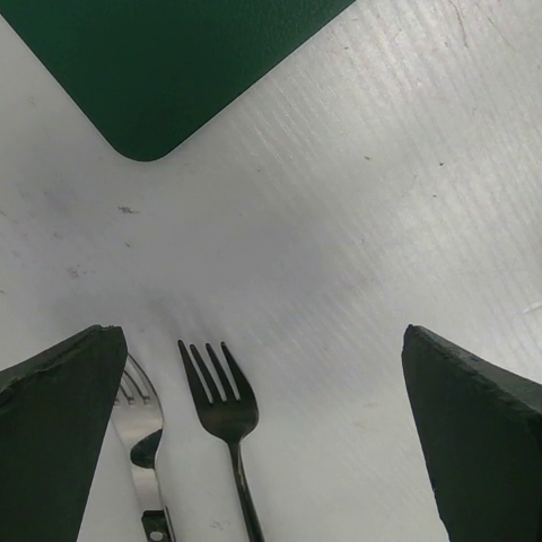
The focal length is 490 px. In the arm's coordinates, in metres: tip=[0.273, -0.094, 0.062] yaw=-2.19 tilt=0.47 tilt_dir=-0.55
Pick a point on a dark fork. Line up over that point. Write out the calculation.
Dark fork: at (221, 390)
Where the gripper would land: (266, 290)
Gap right in the image ~ -0.019 m
Gap up in the image ~ -0.046 m
Image right, in the arm's axes = (cos(yaw), sin(yaw)) = (cos(-2.19), sin(-2.19)) = (-0.580, -0.814)
Image up, in the arm's axes = (-sin(yaw), cos(yaw)) = (0.814, -0.580)
Move = gap right * image right + gap up * image up = -0.019 * (-0.580, -0.814) + (-0.046) * (0.814, -0.580) = (-0.026, 0.042) m
Goal = tip + move = (0.273, -0.094) + (-0.026, 0.042) = (0.247, -0.052) m
Length of the move = sqrt((-0.026)**2 + 0.042**2) = 0.049 m
Lined up before moving (within 0.02 m)? 0.049 >= 0.02, so no
